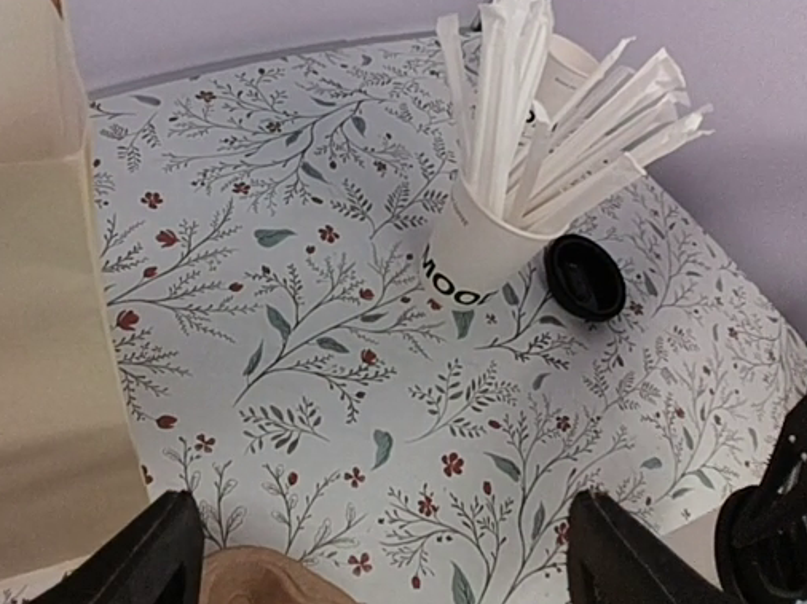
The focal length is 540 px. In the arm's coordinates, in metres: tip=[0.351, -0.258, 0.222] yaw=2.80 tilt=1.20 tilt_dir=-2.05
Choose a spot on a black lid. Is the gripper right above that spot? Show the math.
Black lid: pixel (584, 276)
Spot straight below the gripper: (256, 596)
Gap right in the picture ≈ 0.275 m
Gap up in the picture ≈ 0.288 m
Picture right, in the arm's axes = (cos(yaw), sin(yaw)) = (cos(2.80), sin(2.80)) = (-0.942, 0.335)
Picture up, in the arm's axes = (-sin(yaw), cos(yaw)) = (-0.335, -0.942)
Move = gap right × picture right + gap up × picture up = 0.275 × (-0.942, 0.335) + 0.288 × (-0.335, -0.942) = (-0.356, -0.179) m
Target = tip + move = (0.351, -0.258) + (-0.356, -0.179) = (-0.005, -0.437) m
Length of the move = √((-0.356)² + (-0.179)²) = 0.398 m
Lined up (within 0.02 m)? 0.398 ≥ 0.02, so no
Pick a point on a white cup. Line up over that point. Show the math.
White cup: pixel (474, 252)
Spot straight below the gripper: (256, 596)
Gap right in the picture ≈ 0.114 m
Gap up in the picture ≈ 0.219 m
Picture right, in the arm's axes = (cos(yaw), sin(yaw)) = (cos(2.80), sin(2.80)) = (-0.942, 0.335)
Picture up, in the arm's axes = (-sin(yaw), cos(yaw)) = (-0.335, -0.942)
Move = gap right × picture right + gap up × picture up = 0.114 × (-0.942, 0.335) + 0.219 × (-0.335, -0.942) = (-0.181, -0.168) m
Target = tip + move = (0.351, -0.258) + (-0.181, -0.168) = (0.170, -0.426) m
Length of the move = √((-0.181)² + (-0.168)²) = 0.247 m
Lined up before moving (within 0.02 m)? 0.247 ≥ 0.02, so no
